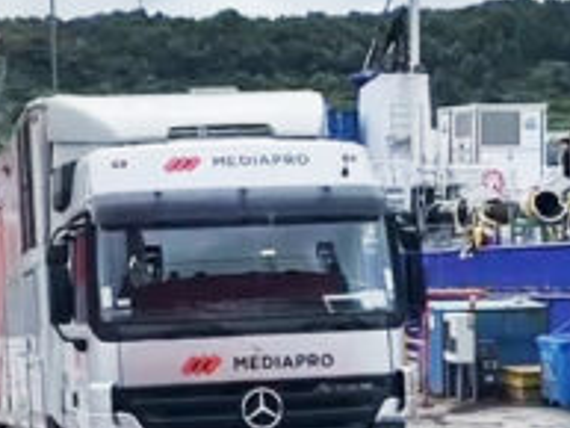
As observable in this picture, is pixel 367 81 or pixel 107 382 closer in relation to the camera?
pixel 107 382

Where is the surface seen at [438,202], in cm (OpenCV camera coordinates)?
(311, -23, 3681)

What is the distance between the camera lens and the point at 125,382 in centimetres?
1155

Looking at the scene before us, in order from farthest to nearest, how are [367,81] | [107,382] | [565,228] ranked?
[367,81] > [565,228] > [107,382]

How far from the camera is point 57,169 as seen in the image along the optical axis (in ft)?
41.1

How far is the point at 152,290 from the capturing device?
38.4 feet

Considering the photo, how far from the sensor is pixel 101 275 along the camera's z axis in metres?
11.7

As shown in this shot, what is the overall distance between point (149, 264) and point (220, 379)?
888mm

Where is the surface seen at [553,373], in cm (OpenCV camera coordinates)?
(353, 210, 2375)

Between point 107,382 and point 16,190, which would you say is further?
point 16,190

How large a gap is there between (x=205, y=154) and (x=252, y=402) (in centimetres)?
169

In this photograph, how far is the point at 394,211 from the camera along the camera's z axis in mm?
12496

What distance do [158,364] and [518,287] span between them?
1853 cm

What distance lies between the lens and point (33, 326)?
13.4 metres

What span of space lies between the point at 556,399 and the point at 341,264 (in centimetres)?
1216

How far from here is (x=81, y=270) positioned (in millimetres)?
11755

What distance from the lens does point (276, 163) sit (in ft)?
39.8

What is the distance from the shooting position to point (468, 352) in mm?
24726

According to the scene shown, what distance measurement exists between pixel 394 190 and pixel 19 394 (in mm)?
3432

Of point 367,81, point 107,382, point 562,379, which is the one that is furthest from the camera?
point 367,81

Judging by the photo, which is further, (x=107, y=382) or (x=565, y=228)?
(x=565, y=228)

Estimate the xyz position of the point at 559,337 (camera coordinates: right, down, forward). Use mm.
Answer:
(3610, 1637, 23826)

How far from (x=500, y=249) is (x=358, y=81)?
987 cm
